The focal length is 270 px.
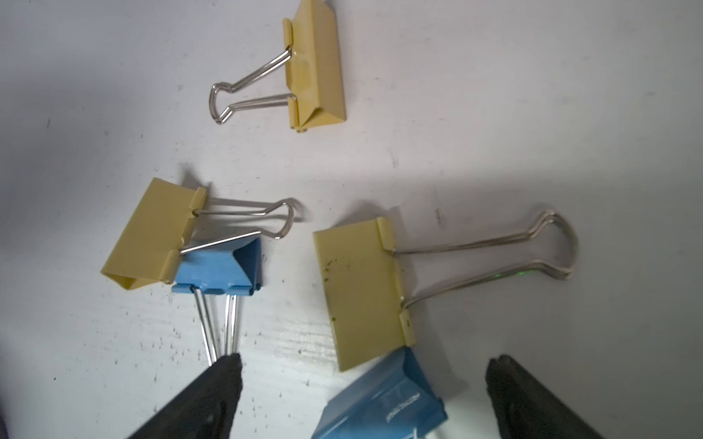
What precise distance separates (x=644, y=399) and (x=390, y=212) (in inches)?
4.22

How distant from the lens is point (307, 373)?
0.443 feet

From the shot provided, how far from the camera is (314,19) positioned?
11.9 cm

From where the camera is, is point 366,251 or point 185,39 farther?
point 185,39

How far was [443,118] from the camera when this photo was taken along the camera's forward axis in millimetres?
113

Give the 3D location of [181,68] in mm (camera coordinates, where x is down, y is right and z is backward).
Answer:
(-86, -103, -167)

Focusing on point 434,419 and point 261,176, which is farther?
point 261,176

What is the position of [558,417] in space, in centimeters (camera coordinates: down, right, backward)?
(4.4, 5.0, -6.4)

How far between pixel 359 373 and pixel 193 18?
20.9 centimetres

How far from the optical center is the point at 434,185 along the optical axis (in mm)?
114

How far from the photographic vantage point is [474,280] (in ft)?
0.352

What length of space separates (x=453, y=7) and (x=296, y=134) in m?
0.088

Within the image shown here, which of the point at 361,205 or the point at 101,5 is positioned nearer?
the point at 361,205

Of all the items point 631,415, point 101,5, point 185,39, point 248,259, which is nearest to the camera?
point 631,415

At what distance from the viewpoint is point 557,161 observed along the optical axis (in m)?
0.098

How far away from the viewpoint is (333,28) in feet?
0.415

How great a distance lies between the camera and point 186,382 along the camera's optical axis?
163 millimetres

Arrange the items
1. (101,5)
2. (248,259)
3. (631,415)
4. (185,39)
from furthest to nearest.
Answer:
(101,5) > (185,39) > (248,259) > (631,415)

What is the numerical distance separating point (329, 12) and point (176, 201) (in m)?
0.117

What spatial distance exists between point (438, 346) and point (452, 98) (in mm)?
98

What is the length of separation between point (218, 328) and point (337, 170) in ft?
0.351

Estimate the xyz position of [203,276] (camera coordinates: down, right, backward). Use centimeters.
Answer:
(2.7, -7.7, -14.4)

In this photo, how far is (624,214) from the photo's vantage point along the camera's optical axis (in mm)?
91
